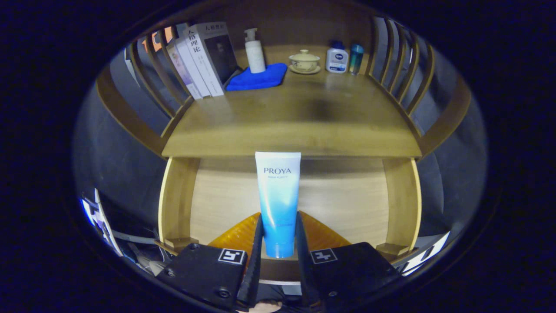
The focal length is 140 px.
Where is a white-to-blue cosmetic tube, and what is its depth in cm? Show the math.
Position in the image: (278, 200)
Endpoints: (259, 205), (297, 205)
Size in the image = 297 - 259 = 38 px
Physical size ≈ 3.2 cm
Distance = focal length * physical size / size in the image = 140 * 3.2 / 38 = 11.8 cm
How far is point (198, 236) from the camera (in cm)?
24.3
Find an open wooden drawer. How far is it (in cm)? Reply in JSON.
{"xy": [339, 204], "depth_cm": 26.2}
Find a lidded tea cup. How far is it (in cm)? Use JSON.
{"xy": [304, 61], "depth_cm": 26.4}
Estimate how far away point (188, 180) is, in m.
0.293
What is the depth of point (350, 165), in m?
0.303
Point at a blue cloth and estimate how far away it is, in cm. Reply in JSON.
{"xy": [258, 77], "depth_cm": 29.1}
